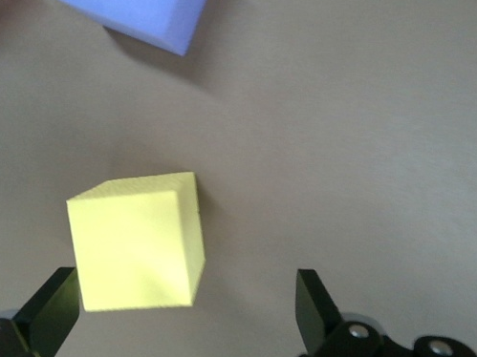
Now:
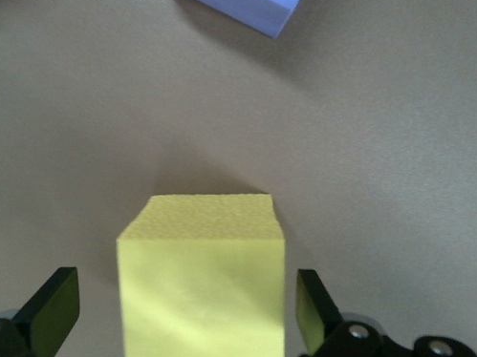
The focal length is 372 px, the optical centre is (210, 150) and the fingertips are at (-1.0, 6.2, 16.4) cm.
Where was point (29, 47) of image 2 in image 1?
[11, 78]
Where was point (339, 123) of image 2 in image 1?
[237, 114]
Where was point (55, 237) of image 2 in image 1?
[39, 219]
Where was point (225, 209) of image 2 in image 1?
[151, 181]
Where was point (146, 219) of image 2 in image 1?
[93, 190]
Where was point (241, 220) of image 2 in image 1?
[156, 185]
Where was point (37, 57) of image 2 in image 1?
[17, 85]
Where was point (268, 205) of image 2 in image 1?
[185, 177]
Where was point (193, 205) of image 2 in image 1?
[131, 182]
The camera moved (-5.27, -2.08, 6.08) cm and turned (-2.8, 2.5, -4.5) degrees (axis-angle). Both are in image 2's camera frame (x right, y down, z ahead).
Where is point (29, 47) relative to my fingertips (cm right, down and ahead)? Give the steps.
In image 1: (11, 78)
Lens distortion: small
With the camera's turn undone = (11, 78) rotated by (2.8, -2.5, 4.5) degrees = (-6, 40)
Shift in x = -6 - 29 = -35 px
Pixels from centre = -6 - 210 = -216 px
Depth = (focal length · move right - pixels from centre · move ahead) / shift = (372 · (-5.27) - (-216) · 6.08) / (-35) = (-1960.44 - (-1313.28)) / (-35) = -647.16 / (-35) = 18.5 cm
Right of the camera ≈ -9.2 cm
Down from the camera ≈ -5.2 cm
From the fingertips = (right, down, depth) - fingertips = (-9.2, -5.2, 18.5) - (-1.0, 6.2, 16.4) = (-8.2, -11.4, 2.1) cm
Between the fingers? no
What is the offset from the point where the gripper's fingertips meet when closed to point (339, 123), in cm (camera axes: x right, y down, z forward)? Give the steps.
In image 1: (237, 114)
Lens distortion: small
With the camera's turn undone = (237, 114) rotated by (2.8, -2.5, 4.5) degrees = (224, 97)
Shift in x = 224 - 339 = -115 px
Pixels from centre = 224 - 210 = 14 px
Depth = (focal length · move right - pixels from centre · move ahead) / shift = (372 · (-5.27) - 14 · 6.08) / (-115) = (-1960.44 - 85.12) / (-115) = -2045.56 / (-115) = 17.8 cm
Right of the camera = (x - centre x) · depth / focal length = (339 - 210) · 17.8 / 372 = 6.2 cm
Down from the camera = (y - centre y) · depth / focal length = (123 - 150) · 17.8 / 372 = -1.3 cm
From the fingertips = (right, down, depth) - fingertips = (6.2, -1.3, 17.8) - (-1.0, 6.2, 16.4) = (7.2, -7.5, 1.4) cm
Between the fingers? no
